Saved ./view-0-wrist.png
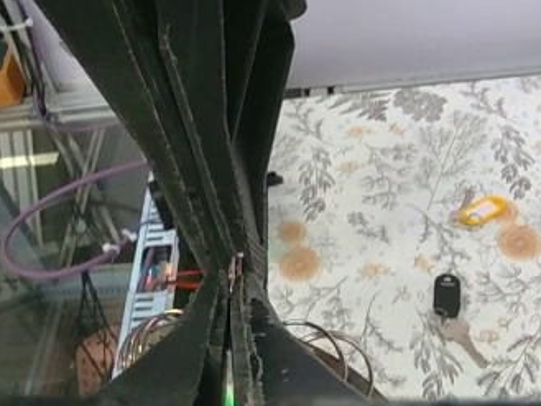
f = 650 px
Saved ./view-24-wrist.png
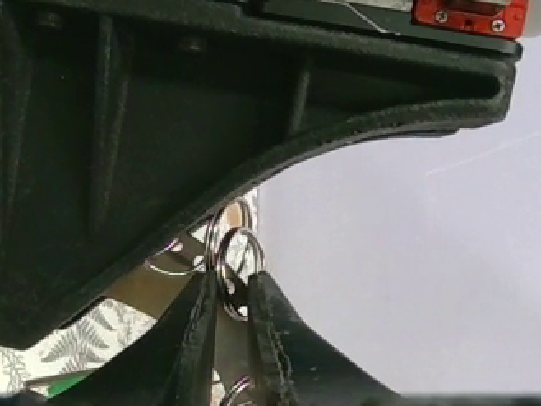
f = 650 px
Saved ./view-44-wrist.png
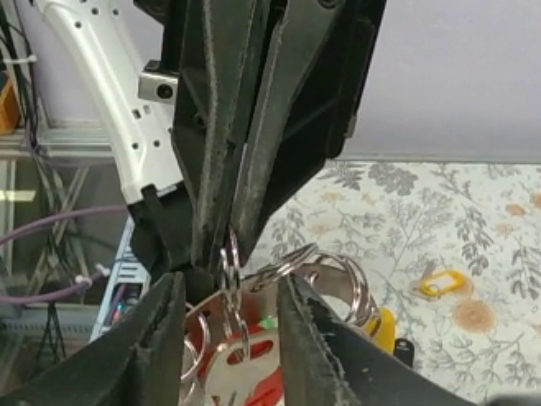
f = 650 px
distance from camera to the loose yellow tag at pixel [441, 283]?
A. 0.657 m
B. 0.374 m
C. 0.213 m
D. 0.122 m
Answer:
A.
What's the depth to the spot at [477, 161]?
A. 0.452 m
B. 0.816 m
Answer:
B.
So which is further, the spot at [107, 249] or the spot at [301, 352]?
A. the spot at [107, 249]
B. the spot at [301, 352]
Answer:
A.
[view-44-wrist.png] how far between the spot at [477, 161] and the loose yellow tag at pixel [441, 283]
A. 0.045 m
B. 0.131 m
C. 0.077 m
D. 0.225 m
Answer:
D.
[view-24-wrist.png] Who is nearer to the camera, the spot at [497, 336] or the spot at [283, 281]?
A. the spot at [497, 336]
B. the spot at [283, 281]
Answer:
A.
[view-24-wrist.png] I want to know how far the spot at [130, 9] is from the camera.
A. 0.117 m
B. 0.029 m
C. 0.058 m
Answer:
A.
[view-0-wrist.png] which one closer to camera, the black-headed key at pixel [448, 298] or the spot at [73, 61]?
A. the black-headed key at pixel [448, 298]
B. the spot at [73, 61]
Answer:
A.
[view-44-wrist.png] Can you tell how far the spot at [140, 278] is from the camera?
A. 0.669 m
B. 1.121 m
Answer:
A.
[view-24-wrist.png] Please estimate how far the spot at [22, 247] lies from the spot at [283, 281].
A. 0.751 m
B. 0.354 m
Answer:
A.
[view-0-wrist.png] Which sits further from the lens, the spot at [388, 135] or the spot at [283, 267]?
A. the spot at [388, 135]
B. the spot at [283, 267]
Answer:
A.
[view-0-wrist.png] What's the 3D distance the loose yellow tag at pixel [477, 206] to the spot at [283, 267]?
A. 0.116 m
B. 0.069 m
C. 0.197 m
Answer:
C.
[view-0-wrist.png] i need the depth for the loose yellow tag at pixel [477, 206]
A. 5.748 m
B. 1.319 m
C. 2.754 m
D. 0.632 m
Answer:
D.
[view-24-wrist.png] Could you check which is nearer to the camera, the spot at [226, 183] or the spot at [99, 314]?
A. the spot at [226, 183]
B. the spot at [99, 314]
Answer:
A.
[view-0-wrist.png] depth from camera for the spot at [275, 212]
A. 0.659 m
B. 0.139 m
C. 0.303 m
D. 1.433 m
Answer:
A.
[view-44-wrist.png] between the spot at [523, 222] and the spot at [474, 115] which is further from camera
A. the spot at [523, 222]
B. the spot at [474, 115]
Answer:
B.
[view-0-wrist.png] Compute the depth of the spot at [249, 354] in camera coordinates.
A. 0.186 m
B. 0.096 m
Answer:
B.
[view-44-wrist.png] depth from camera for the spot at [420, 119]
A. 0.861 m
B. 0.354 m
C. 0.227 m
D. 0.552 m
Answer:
A.
